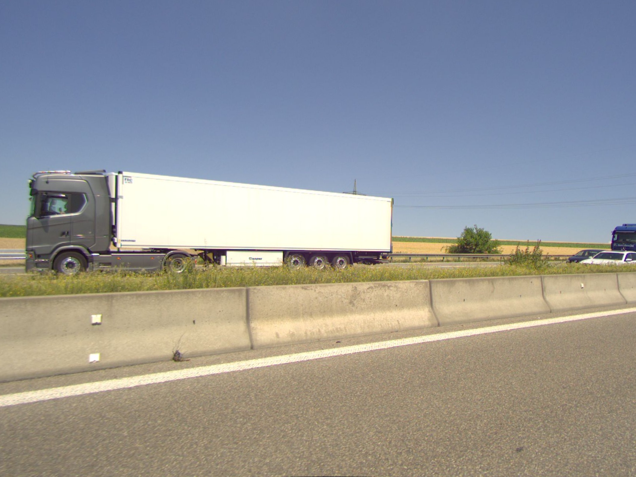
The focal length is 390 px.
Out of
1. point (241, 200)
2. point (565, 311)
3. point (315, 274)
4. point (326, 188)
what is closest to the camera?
point (315, 274)

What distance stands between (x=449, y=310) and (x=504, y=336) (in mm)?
1291

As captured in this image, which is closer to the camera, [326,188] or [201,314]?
[201,314]

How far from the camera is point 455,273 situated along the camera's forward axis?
8226 millimetres

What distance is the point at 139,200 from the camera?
625 inches

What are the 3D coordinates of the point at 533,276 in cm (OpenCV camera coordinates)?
(496, 83, 881)

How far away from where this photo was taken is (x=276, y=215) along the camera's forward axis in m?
18.6

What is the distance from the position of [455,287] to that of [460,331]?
4.21ft

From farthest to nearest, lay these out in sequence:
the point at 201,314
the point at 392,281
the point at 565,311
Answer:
the point at 565,311, the point at 392,281, the point at 201,314

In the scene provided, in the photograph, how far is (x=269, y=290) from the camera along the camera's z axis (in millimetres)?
5709

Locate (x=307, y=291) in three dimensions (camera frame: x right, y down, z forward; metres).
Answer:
(-0.16, 0.79, 6.02)

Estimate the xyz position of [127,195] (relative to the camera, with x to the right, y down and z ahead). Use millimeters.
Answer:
(-7473, -1612, 15684)

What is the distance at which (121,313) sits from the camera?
186 inches

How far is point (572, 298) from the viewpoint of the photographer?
9.28 meters

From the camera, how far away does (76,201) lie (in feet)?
49.1

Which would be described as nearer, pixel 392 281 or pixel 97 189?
pixel 392 281

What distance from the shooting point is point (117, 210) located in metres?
15.6

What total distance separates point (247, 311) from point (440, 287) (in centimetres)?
382

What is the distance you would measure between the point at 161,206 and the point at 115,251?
2405 millimetres

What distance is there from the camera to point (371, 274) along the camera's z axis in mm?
8080

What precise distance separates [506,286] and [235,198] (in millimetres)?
12462

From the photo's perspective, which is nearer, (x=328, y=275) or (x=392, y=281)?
(x=392, y=281)

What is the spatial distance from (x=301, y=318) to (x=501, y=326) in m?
3.67
